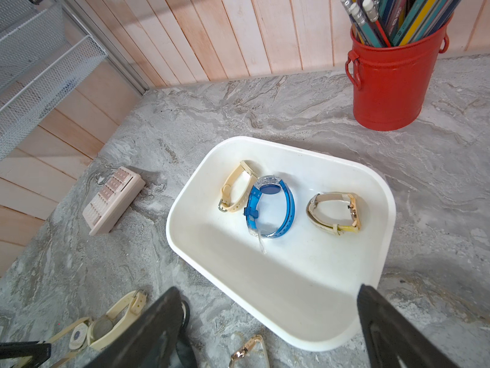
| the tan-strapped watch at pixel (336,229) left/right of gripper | Right |
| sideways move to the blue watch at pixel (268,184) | 0.3 in left |
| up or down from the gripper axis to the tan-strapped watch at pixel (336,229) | Down |
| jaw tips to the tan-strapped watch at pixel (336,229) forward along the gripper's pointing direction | 5.0 in |
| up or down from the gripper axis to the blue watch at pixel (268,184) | Down |
